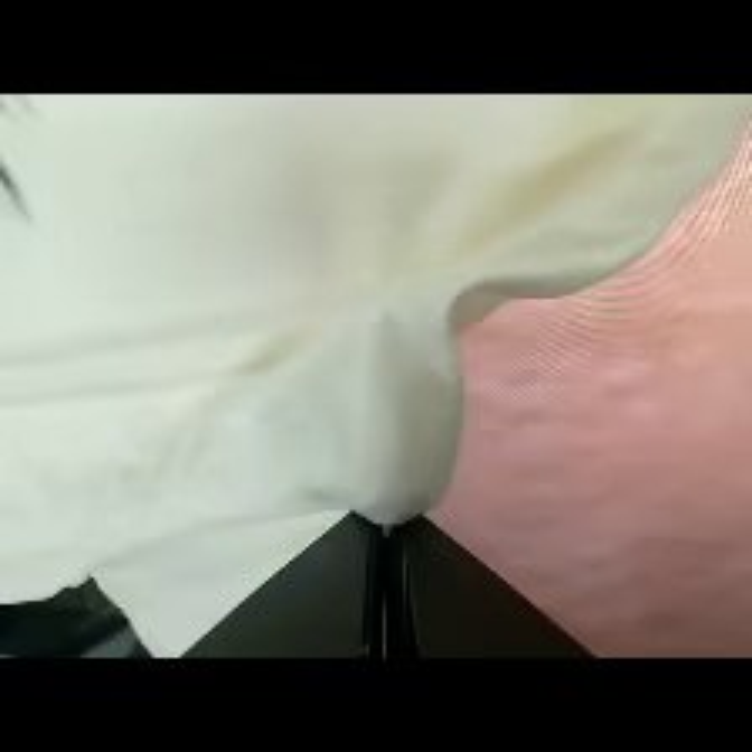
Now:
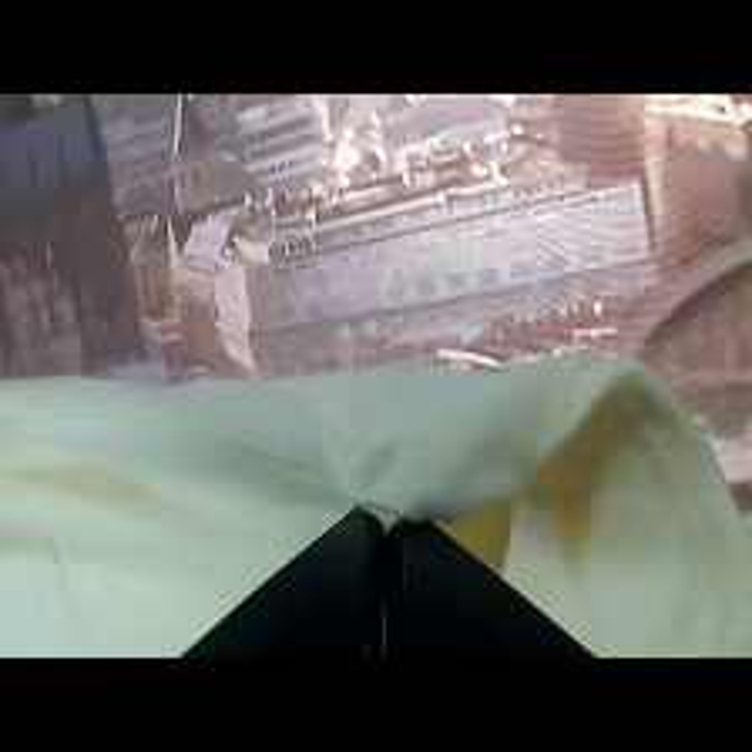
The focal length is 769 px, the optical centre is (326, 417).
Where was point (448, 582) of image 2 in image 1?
on the gripper
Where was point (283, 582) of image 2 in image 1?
on the gripper
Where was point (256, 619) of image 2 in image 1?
on the gripper
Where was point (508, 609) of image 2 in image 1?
on the gripper
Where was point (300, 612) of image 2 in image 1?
on the gripper
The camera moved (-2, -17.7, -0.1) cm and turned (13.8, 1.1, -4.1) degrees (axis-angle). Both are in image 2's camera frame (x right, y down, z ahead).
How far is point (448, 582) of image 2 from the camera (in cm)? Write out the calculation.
Match in image 1: it moves with the camera, so can't triangulate
Estimated depth ≈ 12.9 cm
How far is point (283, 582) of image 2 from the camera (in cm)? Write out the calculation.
Match in image 1: it moves with the camera, so can't triangulate
Estimated depth ≈ 12.7 cm
